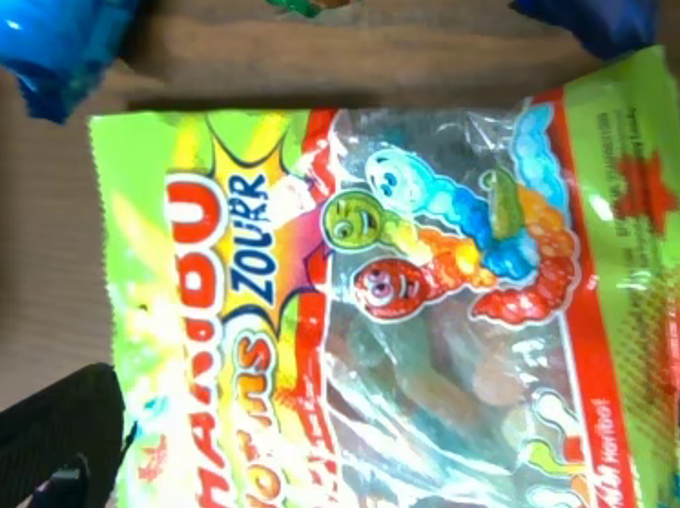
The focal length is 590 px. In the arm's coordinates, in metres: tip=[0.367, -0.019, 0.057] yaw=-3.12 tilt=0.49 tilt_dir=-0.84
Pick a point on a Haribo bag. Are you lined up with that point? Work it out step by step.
Haribo bag: at (411, 325)
Spot straight below the gripper: (463, 321)
Offset right in the image ~ -0.013 m
Offset up in the image ~ -0.003 m
Image right, in the arm's axes = (cos(yaw), sin(yaw)) = (cos(-3.12), sin(-3.12)) = (-1.000, -0.022)
Image up, in the arm's axes = (-sin(yaw), cos(yaw)) = (0.022, -1.000)
Move = offset right * image right + offset up * image up = -0.013 * (-1.000, -0.022) + (-0.003) * (0.022, -1.000) = (0.013, 0.003) m
Target = tip + move = (0.367, -0.019) + (0.013, 0.003) = (0.380, -0.016) m
Distance to move = sqrt(0.013**2 + 0.003**2) = 0.013 m
Lined up (within 0.02 m)? 0.013 < 0.02, so yes
